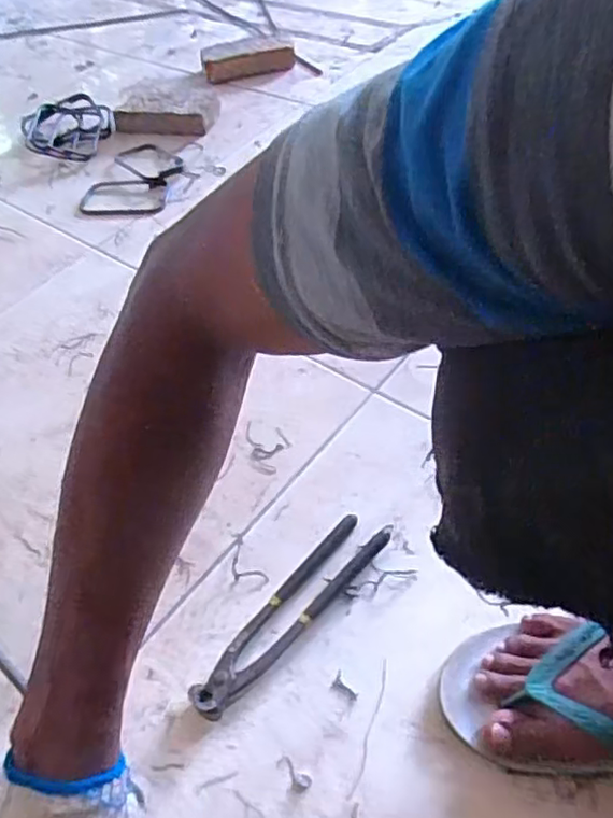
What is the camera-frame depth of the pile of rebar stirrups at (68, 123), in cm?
125.9
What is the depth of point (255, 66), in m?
1.362
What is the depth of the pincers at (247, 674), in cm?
61.6
